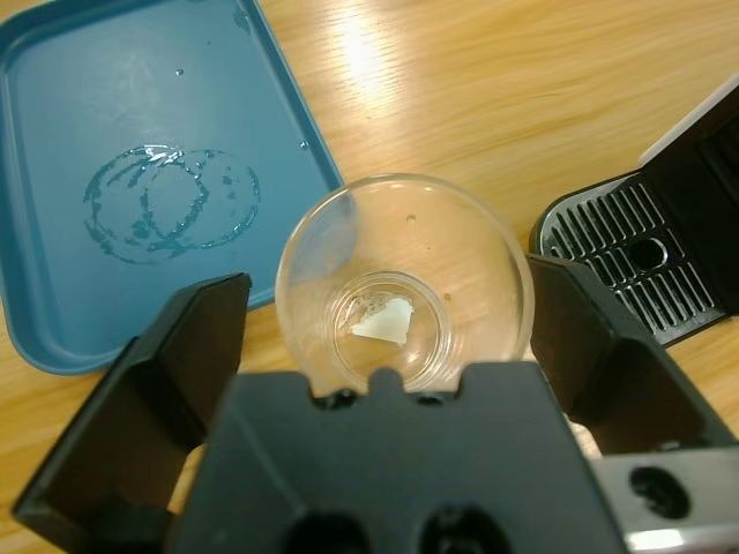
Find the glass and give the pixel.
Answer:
(404, 283)

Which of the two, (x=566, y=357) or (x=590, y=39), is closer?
(x=566, y=357)

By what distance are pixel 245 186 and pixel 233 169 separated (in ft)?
0.04

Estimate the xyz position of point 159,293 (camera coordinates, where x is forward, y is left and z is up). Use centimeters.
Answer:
(16.9, 10.7, 0.3)

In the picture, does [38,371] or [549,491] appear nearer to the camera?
[549,491]

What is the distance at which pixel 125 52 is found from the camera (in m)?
0.20

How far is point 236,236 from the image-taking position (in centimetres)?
17.9

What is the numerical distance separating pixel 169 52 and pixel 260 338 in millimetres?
187

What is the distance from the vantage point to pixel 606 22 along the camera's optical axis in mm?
241

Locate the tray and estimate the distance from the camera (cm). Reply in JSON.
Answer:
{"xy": [69, 173], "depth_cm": 18.2}

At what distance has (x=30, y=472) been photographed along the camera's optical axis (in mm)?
145

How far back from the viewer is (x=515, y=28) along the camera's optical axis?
233 millimetres

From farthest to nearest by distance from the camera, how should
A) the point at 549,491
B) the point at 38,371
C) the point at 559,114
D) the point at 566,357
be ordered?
the point at 559,114 > the point at 38,371 > the point at 566,357 > the point at 549,491

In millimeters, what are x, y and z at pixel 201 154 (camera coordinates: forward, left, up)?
(190, 97, 81)

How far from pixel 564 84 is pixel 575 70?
1.7 centimetres

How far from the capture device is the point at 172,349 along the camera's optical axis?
0.248 ft

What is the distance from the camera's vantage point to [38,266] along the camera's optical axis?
0.553 ft

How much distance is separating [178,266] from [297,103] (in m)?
0.11

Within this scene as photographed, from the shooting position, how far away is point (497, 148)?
0.21m
